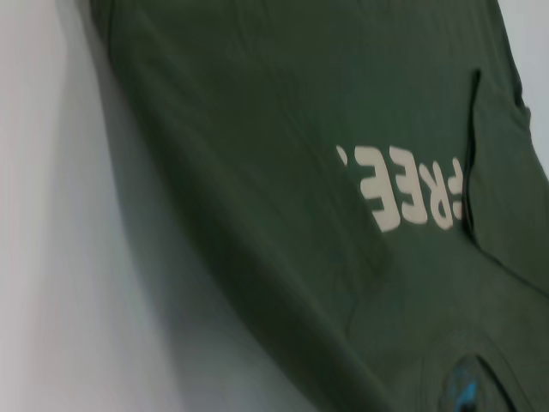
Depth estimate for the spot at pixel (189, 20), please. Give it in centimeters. 23.6
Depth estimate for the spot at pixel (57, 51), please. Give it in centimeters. 19.2
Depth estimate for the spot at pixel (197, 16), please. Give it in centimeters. 24.0
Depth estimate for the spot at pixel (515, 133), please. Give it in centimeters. 50.6
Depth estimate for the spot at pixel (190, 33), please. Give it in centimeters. 23.5
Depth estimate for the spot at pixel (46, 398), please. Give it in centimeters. 16.4
